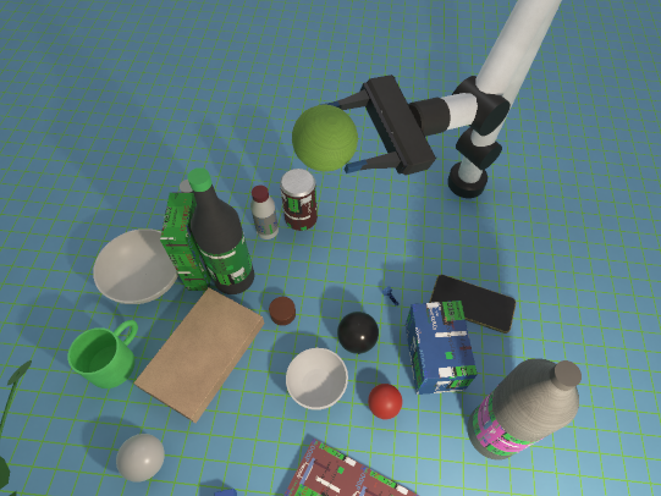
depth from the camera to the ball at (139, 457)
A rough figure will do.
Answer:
76 centimetres from the camera.
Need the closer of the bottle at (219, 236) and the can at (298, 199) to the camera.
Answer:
The bottle is closer to the camera.
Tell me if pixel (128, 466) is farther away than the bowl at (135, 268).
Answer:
No
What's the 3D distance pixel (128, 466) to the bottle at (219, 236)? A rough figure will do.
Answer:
I'd say 35 centimetres.
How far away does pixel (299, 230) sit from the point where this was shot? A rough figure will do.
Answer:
Its depth is about 102 centimetres.
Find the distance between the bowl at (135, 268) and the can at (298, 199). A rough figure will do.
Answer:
They're about 34 centimetres apart.
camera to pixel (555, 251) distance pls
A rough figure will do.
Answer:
That's 100 centimetres.
